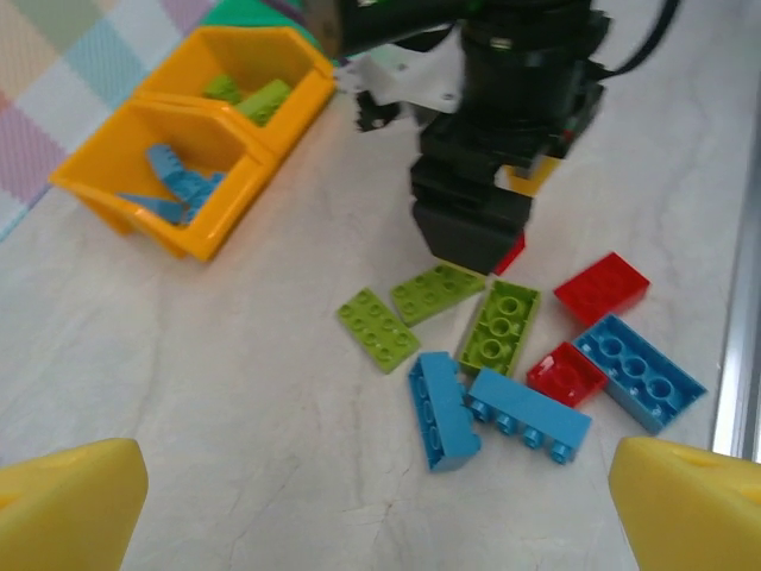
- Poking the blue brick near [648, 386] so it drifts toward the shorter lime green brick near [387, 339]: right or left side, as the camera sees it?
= right
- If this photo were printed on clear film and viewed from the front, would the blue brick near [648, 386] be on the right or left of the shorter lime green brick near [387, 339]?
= right
